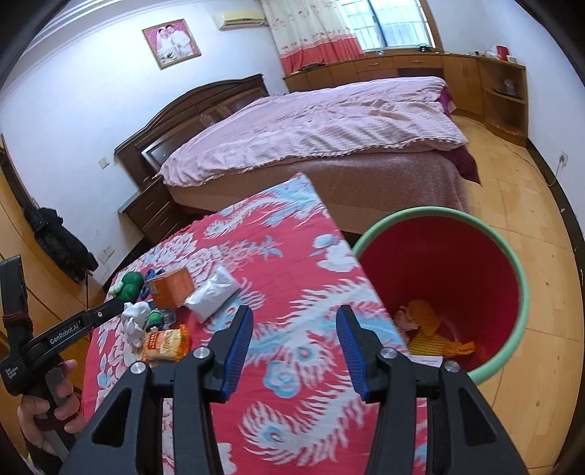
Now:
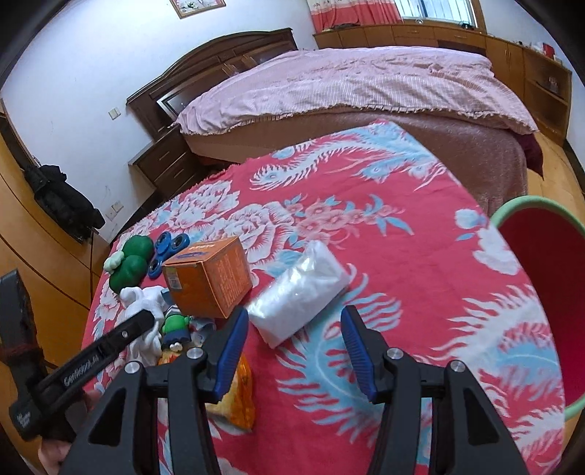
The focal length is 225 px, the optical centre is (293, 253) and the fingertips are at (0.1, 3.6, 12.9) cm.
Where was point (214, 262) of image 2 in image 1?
[171, 277]
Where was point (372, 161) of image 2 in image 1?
[276, 211]
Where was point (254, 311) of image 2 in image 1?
[188, 301]
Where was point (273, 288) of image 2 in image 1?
[198, 290]
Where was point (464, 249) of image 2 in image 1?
[312, 260]
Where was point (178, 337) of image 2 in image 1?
[156, 323]
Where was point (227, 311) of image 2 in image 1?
[178, 304]
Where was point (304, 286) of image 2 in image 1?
[212, 288]
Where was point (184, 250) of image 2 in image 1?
[159, 275]
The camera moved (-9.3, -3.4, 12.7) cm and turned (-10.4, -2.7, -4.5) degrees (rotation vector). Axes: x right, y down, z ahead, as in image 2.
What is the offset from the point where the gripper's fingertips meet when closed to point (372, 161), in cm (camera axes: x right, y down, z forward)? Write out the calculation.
Match in image 1: (276, 211)
Lens distortion: too large to triangulate
Depth by eye ≈ 22.5 cm
Right of the camera ≈ 8.9 cm
Down from the camera ≈ -10.4 cm
Offset = (right, down, depth) - fingertips = (8.9, -10.4, 22.5) - (0.1, 3.6, 12.9) = (8.8, -14.0, 9.6) cm
Between the fingers? no
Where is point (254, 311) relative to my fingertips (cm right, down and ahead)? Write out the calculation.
Match in image 1: (188, 301)
Lens distortion: small
Corrected for the turn = (188, 301) rotated by (10.4, 2.7, 4.5) degrees = (201, 251)
Disparity in y = 251 - 311 = -60 px
Pixels from centre = 251 - 253 = -2 px
Depth = (focal length × move down - pixels from centre × move ahead) / disparity = (225 × (-3.4) - (-2) × 12.7) / (-60) = (-765 - (-25.4)) / (-60) = -739.6 / (-60) = 12.3 cm
Right of the camera = (x - centre x) × depth / focal length = (254 - 293) × 12.3 / 225 = -2.1 cm
Down from the camera = (y - centre y) × depth / focal length = (311 - 253) × 12.3 / 225 = 3.2 cm
Offset = (right, down, depth) - fingertips = (-2.1, 3.2, 12.3) - (0.1, 3.6, 12.9) = (-2.2, -0.4, -0.6) cm
Between the fingers? maybe
